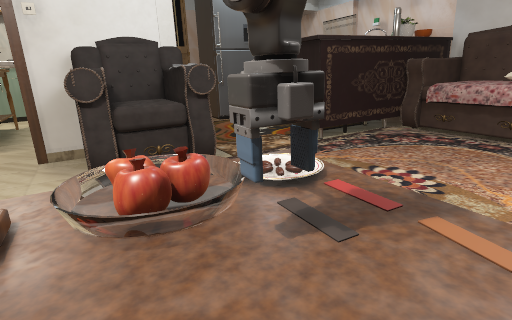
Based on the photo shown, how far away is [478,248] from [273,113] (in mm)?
272

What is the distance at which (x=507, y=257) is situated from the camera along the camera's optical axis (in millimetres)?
330

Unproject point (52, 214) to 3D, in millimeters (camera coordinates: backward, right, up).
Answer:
(-490, -317, -85)

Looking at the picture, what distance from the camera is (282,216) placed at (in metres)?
0.450

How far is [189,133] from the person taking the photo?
88.07 inches

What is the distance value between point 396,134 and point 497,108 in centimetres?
79.3

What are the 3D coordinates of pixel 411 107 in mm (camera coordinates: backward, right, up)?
(-3184, 1576, 532)

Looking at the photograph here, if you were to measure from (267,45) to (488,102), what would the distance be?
2.932m

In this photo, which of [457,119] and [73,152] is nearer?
[73,152]

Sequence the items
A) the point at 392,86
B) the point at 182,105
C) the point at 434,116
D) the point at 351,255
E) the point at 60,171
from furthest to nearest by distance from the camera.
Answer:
the point at 392,86 > the point at 434,116 > the point at 60,171 > the point at 182,105 > the point at 351,255

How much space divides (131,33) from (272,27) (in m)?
2.709

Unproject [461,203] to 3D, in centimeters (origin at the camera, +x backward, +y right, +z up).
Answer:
(-148.9, 97.4, -20.6)

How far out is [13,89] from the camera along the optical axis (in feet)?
16.531

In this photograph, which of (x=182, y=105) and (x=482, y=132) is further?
(x=482, y=132)

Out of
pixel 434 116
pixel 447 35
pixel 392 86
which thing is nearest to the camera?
pixel 434 116

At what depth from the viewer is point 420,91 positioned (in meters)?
3.124

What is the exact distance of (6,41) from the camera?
5.325m

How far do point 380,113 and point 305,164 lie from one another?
3.156m

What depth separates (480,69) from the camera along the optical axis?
311.2 centimetres

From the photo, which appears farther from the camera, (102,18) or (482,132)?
(482,132)

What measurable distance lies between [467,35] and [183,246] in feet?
13.327

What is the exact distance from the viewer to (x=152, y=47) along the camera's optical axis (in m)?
2.529

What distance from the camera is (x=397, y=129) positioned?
10.729 ft
